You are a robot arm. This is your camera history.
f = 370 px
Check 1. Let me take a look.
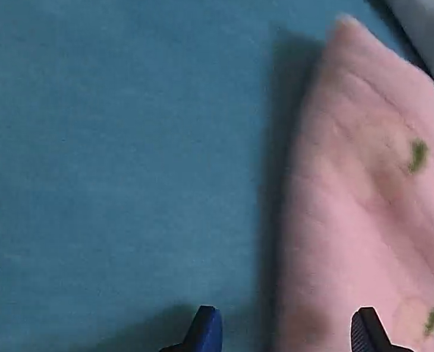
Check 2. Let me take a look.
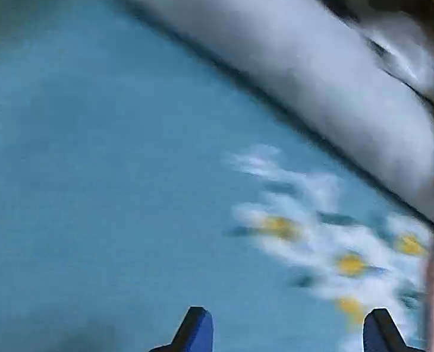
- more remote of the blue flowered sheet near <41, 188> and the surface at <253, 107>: The surface at <253, 107>
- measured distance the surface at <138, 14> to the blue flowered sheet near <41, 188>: 15.3 cm
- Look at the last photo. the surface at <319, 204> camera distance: 25.3 cm
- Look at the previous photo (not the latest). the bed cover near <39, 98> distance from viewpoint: 12.9 cm
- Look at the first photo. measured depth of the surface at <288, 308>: 14.3 cm
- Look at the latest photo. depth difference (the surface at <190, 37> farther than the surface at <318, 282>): 3.7 cm
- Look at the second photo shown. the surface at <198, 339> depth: 9.7 cm
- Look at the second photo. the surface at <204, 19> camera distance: 25.4 cm
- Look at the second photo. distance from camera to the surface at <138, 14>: 25.8 cm
